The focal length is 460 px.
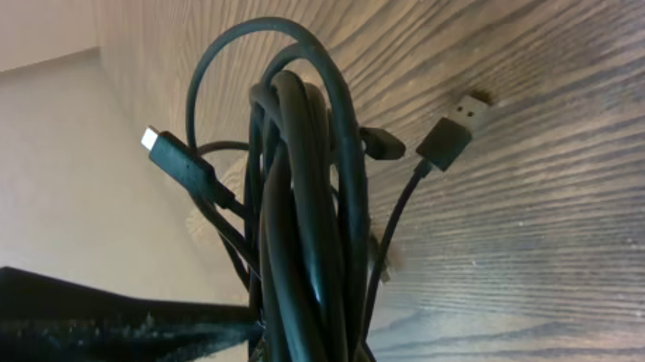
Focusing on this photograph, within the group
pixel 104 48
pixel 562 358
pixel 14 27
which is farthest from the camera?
pixel 104 48

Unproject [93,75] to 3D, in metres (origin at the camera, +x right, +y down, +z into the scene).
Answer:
(-0.472, -0.219, 0.941)

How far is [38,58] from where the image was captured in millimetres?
819

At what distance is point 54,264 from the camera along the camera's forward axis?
84.4 cm

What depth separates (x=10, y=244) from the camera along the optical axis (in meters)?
0.82

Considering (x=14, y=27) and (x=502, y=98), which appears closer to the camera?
(x=502, y=98)

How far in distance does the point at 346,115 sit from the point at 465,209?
13.4 centimetres

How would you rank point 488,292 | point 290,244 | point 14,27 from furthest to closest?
point 14,27 → point 488,292 → point 290,244

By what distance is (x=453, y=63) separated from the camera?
181 millimetres

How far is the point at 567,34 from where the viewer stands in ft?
0.46

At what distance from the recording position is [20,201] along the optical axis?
0.84 metres

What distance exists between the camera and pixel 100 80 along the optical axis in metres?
0.94

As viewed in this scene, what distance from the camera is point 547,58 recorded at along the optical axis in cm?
14.7

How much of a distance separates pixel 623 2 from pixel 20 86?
1013 millimetres

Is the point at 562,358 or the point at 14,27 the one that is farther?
the point at 14,27

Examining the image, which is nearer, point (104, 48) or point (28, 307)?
point (28, 307)

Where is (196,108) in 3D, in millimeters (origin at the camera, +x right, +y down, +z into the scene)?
(-140, -80, 506)

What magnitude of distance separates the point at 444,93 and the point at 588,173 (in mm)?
65

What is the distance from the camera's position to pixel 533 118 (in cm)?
16.1

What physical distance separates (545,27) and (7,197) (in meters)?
0.95

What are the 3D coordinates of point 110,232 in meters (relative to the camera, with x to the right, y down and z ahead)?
(-0.414, 0.100, 0.891)

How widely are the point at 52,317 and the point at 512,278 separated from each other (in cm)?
17.8

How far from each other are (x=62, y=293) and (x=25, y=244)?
848mm
